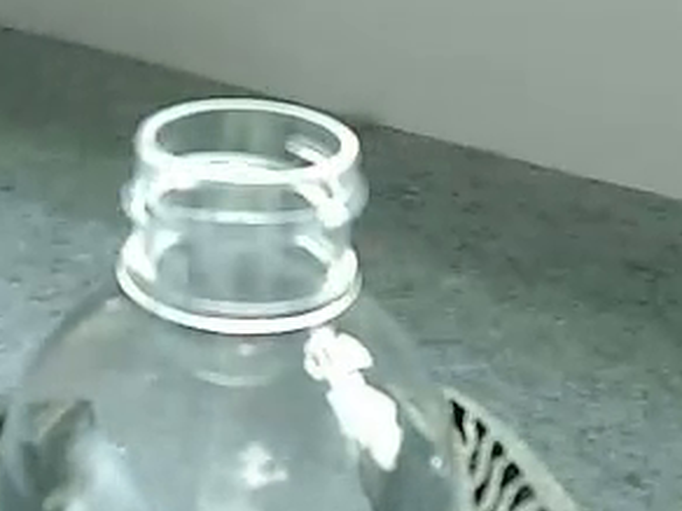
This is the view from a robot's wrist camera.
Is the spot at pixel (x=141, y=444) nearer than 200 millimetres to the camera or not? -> Yes
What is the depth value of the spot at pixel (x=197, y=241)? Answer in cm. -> Roughly 9.1 centimetres.
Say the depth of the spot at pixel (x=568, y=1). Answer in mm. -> The camera is 470 millimetres from the spot at pixel (x=568, y=1).
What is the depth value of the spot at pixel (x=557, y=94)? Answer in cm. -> Somewhere near 49.1 centimetres.
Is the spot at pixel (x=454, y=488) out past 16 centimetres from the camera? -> No
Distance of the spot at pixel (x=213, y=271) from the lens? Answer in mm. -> Close to 93 millimetres.
